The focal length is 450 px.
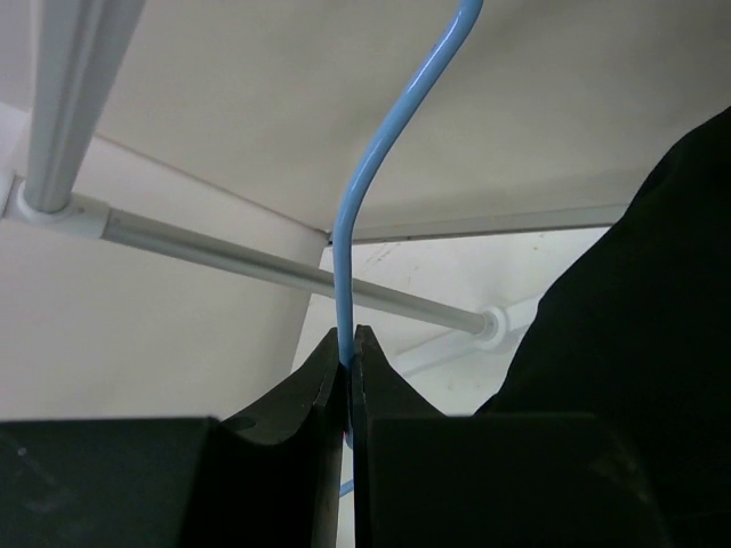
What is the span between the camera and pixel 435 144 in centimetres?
47.4

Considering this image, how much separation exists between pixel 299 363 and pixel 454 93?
64.9 centimetres

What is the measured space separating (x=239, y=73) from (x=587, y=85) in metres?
0.313

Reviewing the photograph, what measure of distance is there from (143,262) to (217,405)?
1.041 feet

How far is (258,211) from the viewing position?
3.087 feet

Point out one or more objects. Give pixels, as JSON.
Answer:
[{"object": "hanger", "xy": [342, 285]}]

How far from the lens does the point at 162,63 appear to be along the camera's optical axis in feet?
1.516

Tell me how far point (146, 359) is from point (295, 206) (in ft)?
1.287

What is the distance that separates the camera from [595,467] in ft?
0.101

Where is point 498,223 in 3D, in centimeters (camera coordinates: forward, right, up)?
(61.3, 17.8, 7.3)

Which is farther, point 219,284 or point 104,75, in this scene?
point 219,284

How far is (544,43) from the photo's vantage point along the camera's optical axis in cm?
29.6

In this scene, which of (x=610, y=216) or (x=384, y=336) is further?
(x=384, y=336)

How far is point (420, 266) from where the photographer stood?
705 mm

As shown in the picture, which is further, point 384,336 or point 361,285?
point 384,336

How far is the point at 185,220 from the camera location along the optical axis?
852 mm

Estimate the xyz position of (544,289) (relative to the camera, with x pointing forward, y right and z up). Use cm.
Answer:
(52.3, 20.5, -1.4)

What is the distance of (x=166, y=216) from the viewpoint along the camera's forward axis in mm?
830
